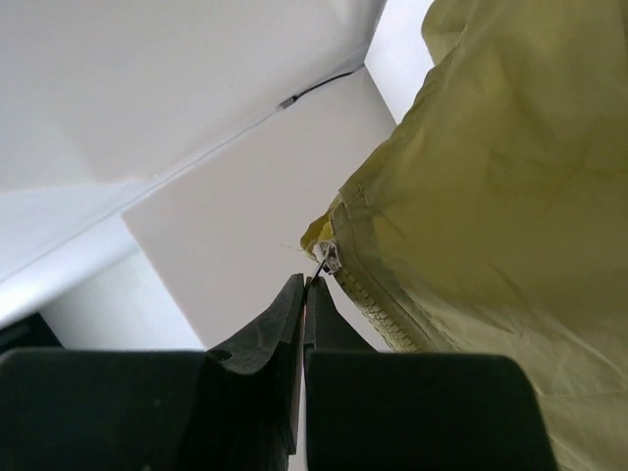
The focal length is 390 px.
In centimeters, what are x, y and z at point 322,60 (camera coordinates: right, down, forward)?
(-0.1, -27.0, 60.1)

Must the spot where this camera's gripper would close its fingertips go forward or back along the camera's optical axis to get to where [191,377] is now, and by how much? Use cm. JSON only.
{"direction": "back", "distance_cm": 11.7}

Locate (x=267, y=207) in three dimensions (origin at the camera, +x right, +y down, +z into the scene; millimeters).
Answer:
(-105, -47, 732)

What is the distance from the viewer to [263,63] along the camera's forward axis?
0.46 m

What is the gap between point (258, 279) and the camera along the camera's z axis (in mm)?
753

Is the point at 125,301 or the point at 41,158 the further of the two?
the point at 125,301

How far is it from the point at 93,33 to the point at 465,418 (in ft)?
0.97

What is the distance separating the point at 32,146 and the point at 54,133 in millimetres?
22

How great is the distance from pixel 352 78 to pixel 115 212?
51.8 cm

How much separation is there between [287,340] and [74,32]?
249 mm

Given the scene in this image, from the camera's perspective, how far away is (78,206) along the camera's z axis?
22.20 inches

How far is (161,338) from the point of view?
1927mm

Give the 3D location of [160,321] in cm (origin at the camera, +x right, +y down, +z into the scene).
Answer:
(-80.8, 44.2, 190.7)

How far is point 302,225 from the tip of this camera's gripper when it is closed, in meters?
0.59

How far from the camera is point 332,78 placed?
2.281 feet

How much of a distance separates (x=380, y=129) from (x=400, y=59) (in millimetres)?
225

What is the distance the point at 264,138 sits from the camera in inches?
28.00

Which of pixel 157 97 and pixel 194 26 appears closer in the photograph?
pixel 194 26

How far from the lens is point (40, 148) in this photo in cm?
34.2

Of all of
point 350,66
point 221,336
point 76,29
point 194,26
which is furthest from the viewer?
point 221,336

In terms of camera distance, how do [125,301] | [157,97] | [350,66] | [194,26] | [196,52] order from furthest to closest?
[125,301]
[350,66]
[157,97]
[196,52]
[194,26]

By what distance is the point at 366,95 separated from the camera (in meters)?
0.70

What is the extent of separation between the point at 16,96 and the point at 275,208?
1.612ft

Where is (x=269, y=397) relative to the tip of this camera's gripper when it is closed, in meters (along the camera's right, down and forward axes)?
(-0.001, 0.003, -0.098)

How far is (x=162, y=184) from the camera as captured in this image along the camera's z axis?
717 millimetres

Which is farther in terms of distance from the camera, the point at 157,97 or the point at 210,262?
the point at 210,262

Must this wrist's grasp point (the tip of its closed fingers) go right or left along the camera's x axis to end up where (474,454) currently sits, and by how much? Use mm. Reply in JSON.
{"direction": "right", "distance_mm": 17}
